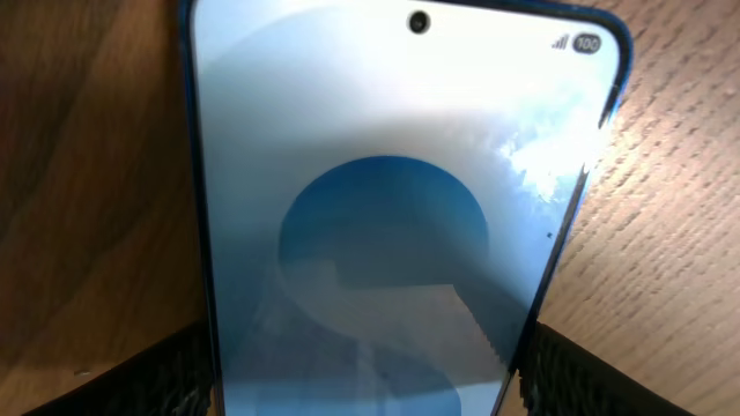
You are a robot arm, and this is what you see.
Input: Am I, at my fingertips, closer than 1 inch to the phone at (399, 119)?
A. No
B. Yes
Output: A
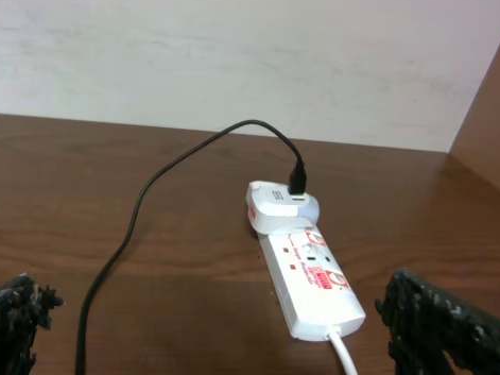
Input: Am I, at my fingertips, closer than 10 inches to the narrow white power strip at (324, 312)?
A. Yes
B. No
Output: A
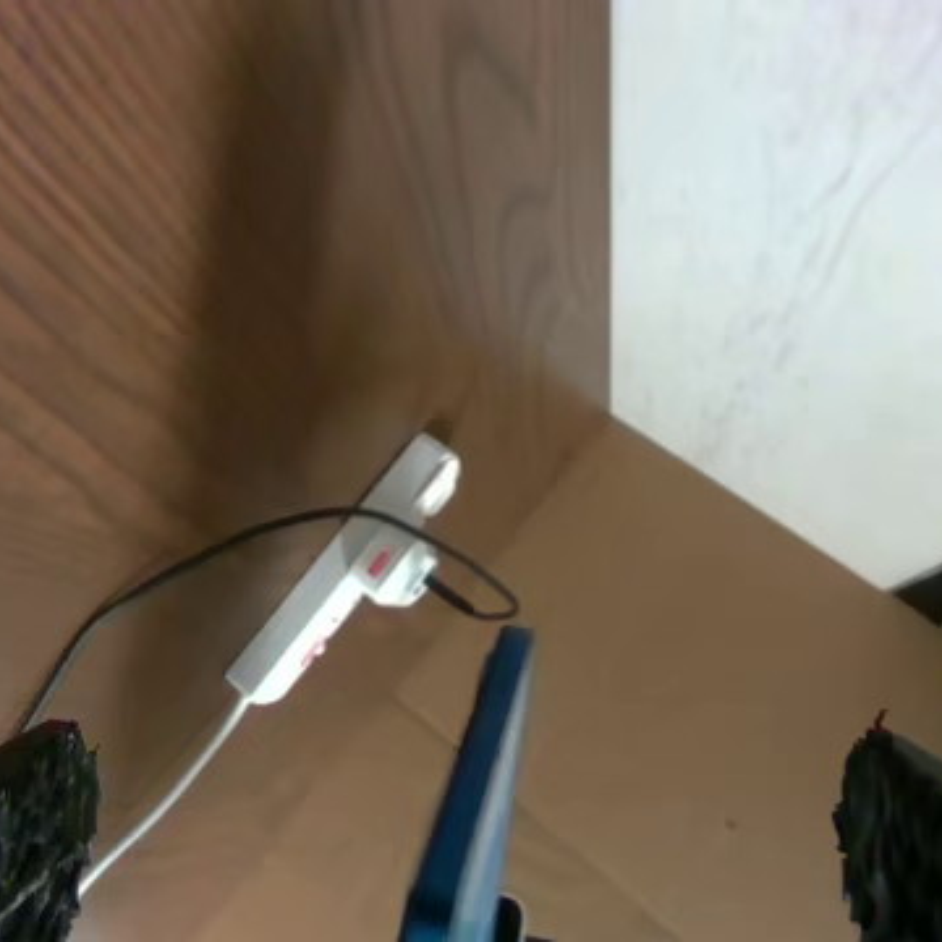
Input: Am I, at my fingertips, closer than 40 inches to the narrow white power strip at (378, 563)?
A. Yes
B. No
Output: A
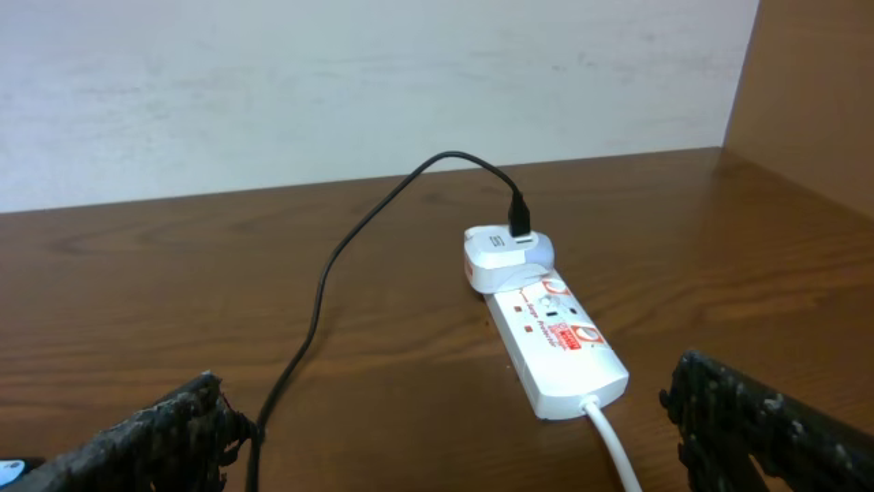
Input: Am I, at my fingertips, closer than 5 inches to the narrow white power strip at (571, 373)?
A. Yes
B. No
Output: B
